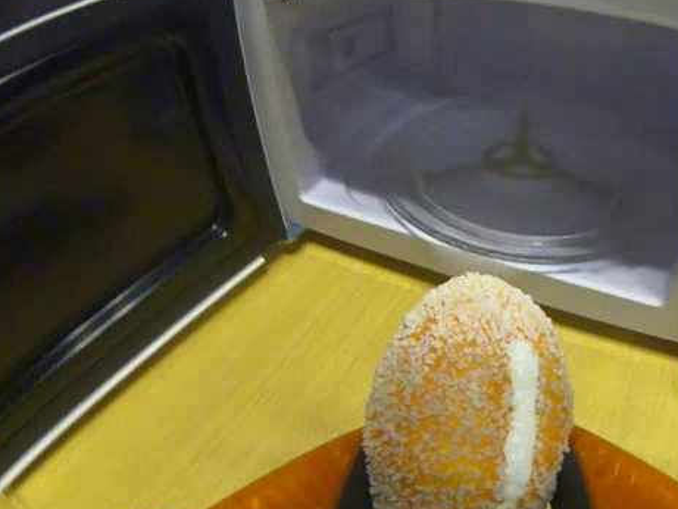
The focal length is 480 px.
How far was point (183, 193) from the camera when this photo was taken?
0.29 meters

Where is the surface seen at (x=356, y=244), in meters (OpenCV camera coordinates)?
(0.012, -0.008, 0.334)

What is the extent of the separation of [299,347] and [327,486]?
18.7 cm

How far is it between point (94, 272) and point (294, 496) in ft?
0.70

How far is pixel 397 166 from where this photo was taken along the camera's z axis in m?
0.36

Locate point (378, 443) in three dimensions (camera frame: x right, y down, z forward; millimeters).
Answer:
(8, 60, 122)

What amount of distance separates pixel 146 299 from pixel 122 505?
0.15 meters

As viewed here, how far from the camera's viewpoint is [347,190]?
33.8 centimetres

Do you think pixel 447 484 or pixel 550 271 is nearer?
pixel 447 484

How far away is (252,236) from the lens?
333 millimetres

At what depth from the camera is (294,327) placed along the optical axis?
1.019 feet

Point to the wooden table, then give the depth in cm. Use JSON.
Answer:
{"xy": [222, 389], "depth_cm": 28.2}

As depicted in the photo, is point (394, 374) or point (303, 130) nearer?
point (394, 374)

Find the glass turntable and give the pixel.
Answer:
(502,206)

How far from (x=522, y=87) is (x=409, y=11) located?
140mm

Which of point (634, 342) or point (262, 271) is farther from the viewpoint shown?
point (262, 271)

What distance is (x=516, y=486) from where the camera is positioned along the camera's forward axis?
3.93 inches

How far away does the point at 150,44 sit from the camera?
0.720 feet

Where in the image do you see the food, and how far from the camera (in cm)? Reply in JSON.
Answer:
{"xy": [468, 421], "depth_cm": 11.0}

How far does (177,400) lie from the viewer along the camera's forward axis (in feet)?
0.92
